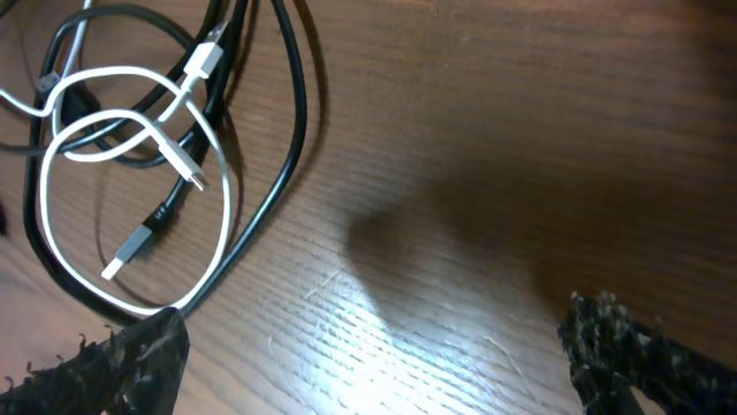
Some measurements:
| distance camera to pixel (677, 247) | 10.3 cm |
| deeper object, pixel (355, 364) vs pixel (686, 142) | pixel (355, 364) |
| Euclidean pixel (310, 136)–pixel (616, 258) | 11.1 cm |
